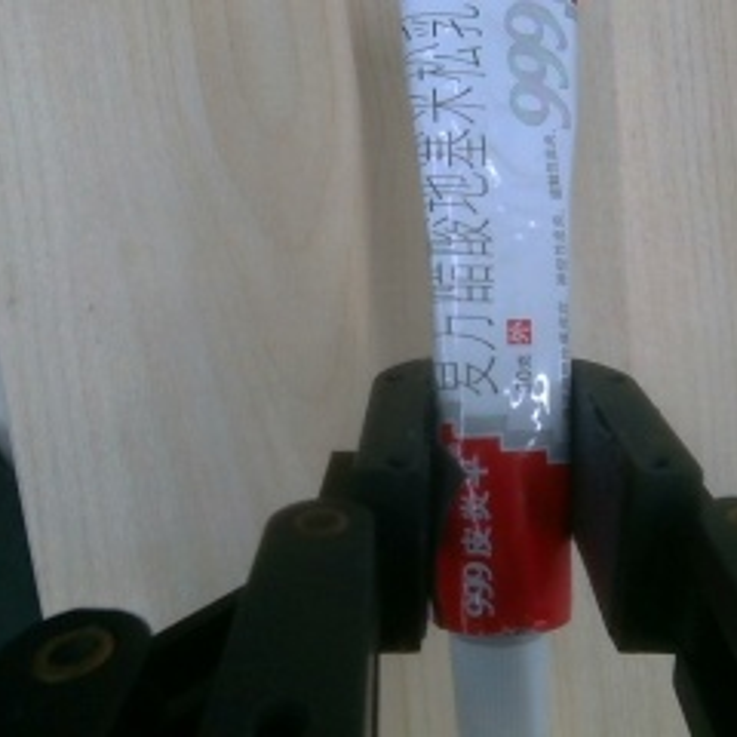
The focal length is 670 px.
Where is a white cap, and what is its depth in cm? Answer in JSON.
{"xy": [499, 695], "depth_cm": 8.8}
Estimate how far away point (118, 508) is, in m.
0.14
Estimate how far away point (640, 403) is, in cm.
8.4
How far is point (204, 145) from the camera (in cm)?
13.0
